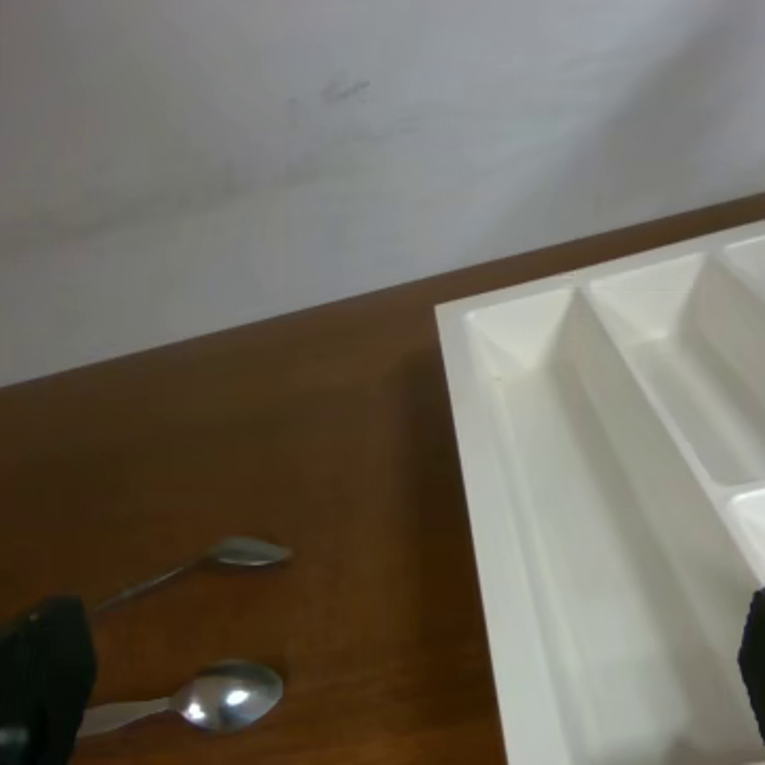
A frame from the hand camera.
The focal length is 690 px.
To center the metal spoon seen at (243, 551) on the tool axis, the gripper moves 0.094 meters left and 0.167 meters down.
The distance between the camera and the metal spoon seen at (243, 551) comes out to 0.364 meters.
